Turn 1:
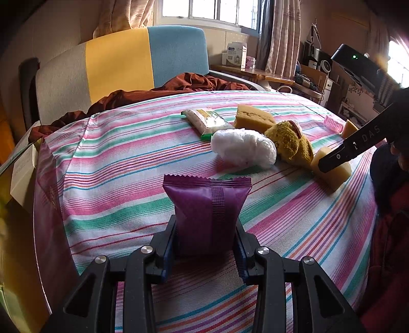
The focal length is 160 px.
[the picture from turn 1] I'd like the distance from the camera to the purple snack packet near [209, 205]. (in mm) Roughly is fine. 88 mm
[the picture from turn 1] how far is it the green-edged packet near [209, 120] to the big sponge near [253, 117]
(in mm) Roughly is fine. 70 mm
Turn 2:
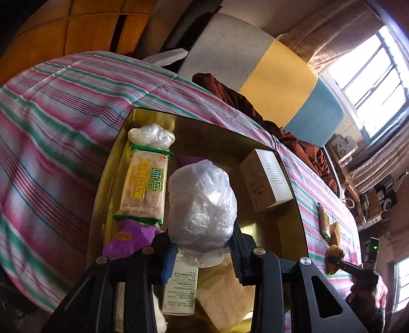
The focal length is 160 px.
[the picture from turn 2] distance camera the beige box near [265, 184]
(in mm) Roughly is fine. 229 mm
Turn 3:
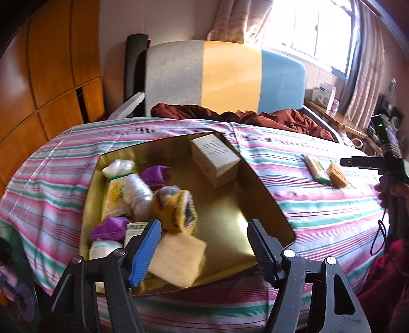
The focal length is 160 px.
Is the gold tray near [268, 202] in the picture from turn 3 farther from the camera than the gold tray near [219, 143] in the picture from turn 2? No
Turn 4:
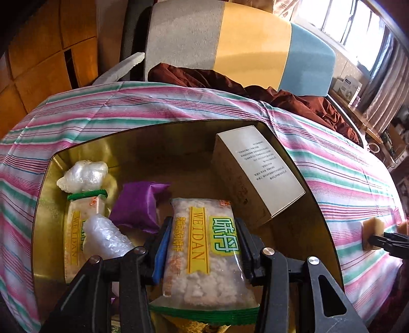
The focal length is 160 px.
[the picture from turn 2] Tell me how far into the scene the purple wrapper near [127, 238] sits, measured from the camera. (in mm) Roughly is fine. 116 mm
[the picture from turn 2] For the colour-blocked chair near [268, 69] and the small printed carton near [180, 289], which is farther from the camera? The colour-blocked chair
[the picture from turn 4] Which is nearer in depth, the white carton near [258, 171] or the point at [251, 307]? The point at [251, 307]
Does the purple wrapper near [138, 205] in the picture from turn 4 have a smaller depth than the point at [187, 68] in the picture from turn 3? Yes
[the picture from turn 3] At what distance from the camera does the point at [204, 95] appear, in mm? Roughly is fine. 896 mm
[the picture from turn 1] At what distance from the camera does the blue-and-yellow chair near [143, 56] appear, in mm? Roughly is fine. 631 mm
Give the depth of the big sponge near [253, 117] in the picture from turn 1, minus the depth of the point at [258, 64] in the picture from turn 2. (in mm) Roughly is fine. -458 mm
